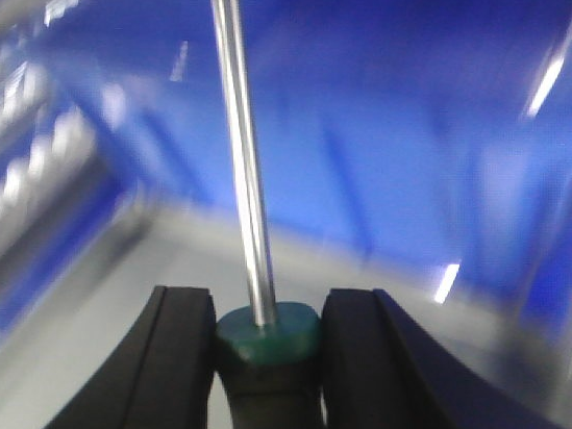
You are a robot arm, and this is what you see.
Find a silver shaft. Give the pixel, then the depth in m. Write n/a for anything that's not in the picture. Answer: 238,134, 0.11 m
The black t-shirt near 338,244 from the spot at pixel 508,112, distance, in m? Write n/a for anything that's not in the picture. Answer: n/a
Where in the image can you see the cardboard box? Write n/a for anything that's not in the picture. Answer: n/a
